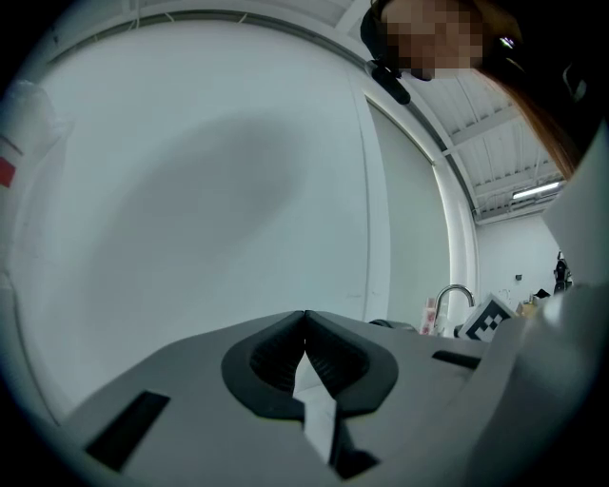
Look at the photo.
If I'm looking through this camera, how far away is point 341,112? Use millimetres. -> About 402 millimetres.
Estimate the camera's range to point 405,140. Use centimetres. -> About 122.1 centimetres.
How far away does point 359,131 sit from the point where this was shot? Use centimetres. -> About 42.2 centimetres.
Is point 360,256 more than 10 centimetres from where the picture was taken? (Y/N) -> Y.
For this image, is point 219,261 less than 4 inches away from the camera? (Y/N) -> N.
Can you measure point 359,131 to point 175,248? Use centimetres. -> About 61.5 centimetres.
